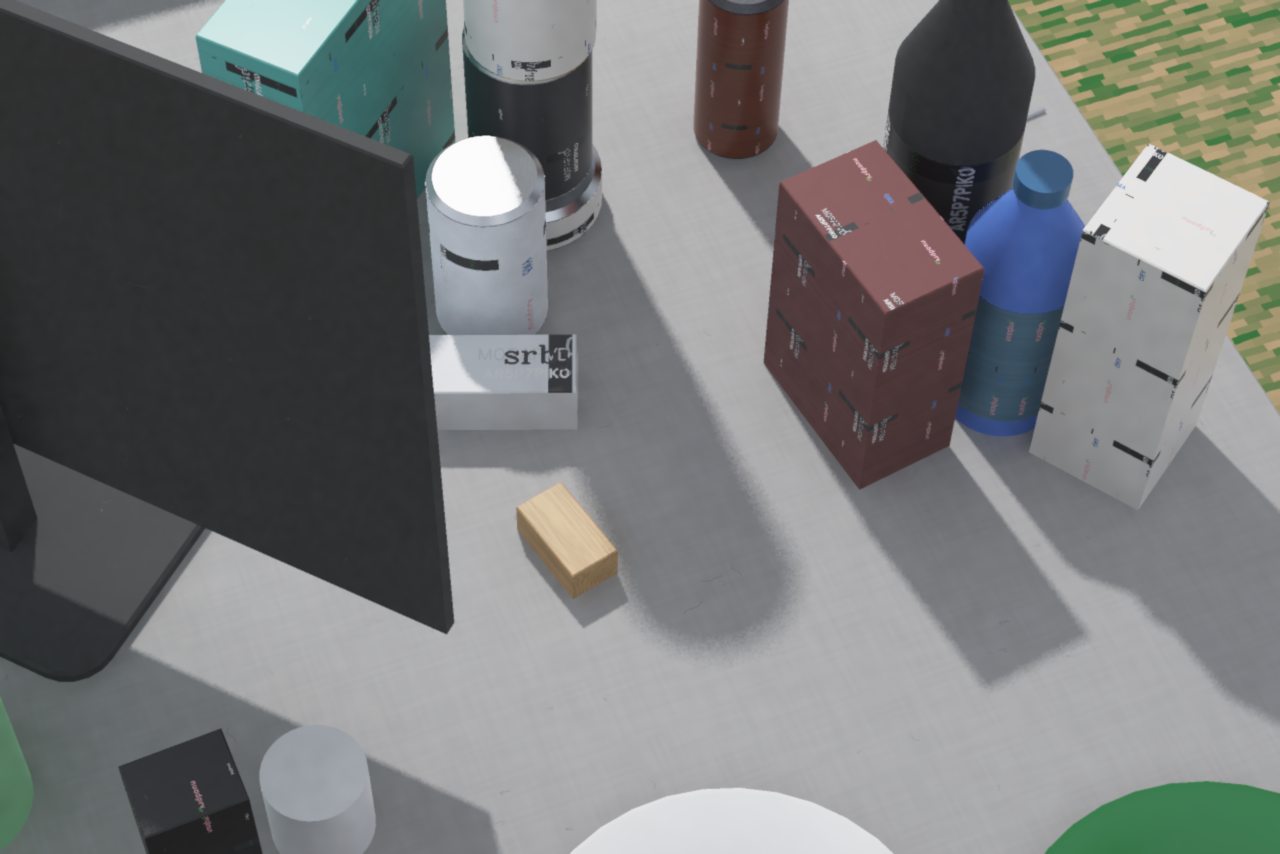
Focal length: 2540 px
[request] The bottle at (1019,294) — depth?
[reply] Seen from the camera, the bottle at (1019,294) lies at a depth of 4.4 ft.
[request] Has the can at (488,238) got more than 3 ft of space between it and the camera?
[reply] Yes
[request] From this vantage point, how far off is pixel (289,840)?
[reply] Along the camera's viewing axis, pixel (289,840) is 4.2 ft out.
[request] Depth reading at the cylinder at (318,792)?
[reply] The cylinder at (318,792) has a depth from the camera of 4.1 ft.
